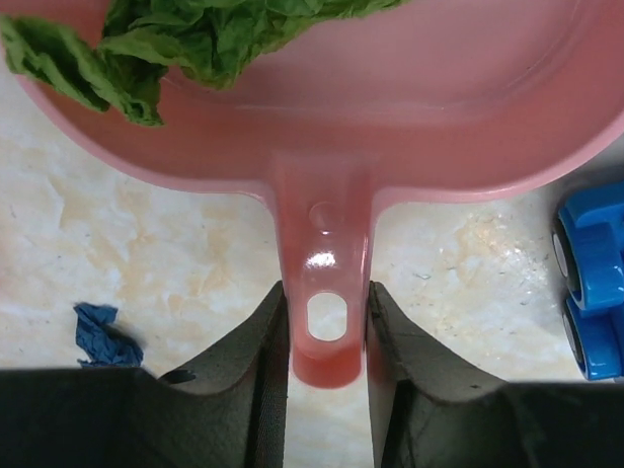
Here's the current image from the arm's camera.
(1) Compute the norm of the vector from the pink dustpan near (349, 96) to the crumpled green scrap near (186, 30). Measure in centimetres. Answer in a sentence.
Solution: The distance of the pink dustpan near (349, 96) from the crumpled green scrap near (186, 30) is about 4.7cm.
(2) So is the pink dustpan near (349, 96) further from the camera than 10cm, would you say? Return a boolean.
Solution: true
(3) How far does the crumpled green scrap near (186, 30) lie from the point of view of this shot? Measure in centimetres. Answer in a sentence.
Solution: From the viewpoint of this photo, the crumpled green scrap near (186, 30) is 9.7cm away.
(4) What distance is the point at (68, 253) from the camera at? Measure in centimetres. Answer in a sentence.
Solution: The distance from the camera to the point at (68, 253) is 18.9cm.
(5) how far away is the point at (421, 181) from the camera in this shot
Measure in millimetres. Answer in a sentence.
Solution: Seen from the camera, the point at (421, 181) lies at a depth of 102mm.
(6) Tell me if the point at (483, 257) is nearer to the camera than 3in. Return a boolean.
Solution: false
